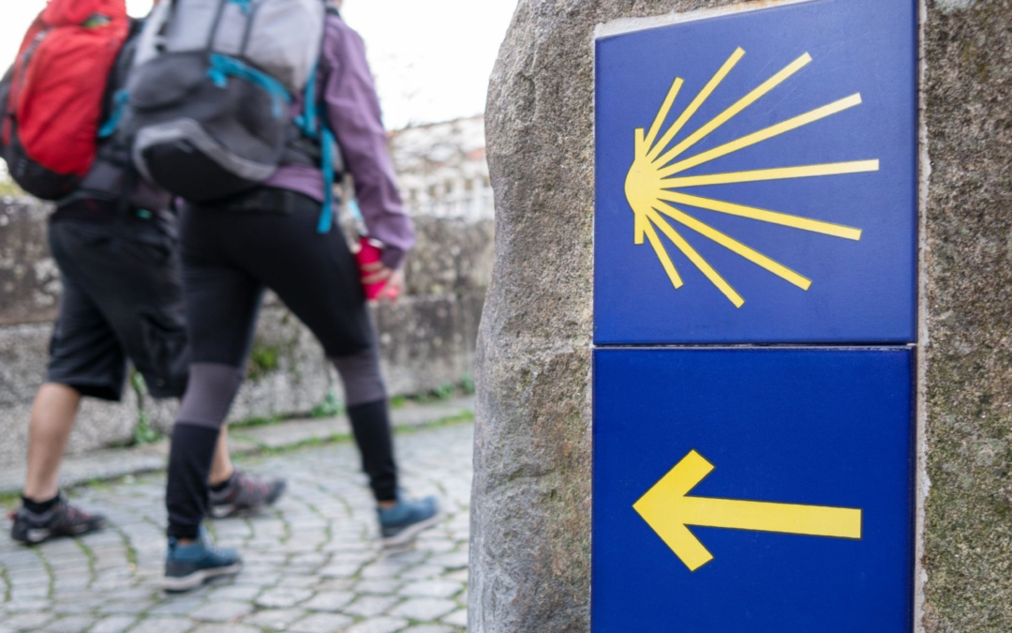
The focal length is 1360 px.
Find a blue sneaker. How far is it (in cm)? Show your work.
Location: (198, 565)
Edge pixels: (165, 571), (238, 555)
Span in the image = sqrt((238 - 165)^2 + (571 - 555)^2) = 75 px
True span: about 19.6 cm
Depth = focal length * true span / span in the image = 1360 * 19.6 / 75 = 355.4 cm
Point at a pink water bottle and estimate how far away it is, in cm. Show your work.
Location: (369, 257)
Edge pixels: (365, 235), (374, 299)
Span in the image = sqrt((374 - 365)^2 + (299 - 235)^2) = 65 px
True span: about 17.4 cm
Depth = focal length * true span / span in the image = 1360 * 17.4 / 65 = 364.1 cm
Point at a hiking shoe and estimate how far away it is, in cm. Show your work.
Location: (53, 523)
Edge pixels: (10, 529), (104, 519)
Span in the image = sqrt((104 - 10)^2 + (529 - 519)^2) = 95 px
True span: about 27.9 cm
Depth = focal length * true span / span in the image = 1360 * 27.9 / 95 = 399.4 cm
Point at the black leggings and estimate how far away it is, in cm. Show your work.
Location: (230, 329)
Edge pixels: (193, 535), (288, 195)
Span in the image = sqrt((288 - 193)^2 + (535 - 195)^2) = 353 px
True span: about 94.0 cm
Depth = focal length * true span / span in the image = 1360 * 94.0 / 353 = 362.2 cm
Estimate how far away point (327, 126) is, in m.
3.686
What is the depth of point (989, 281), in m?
2.439
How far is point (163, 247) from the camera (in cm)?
395.3
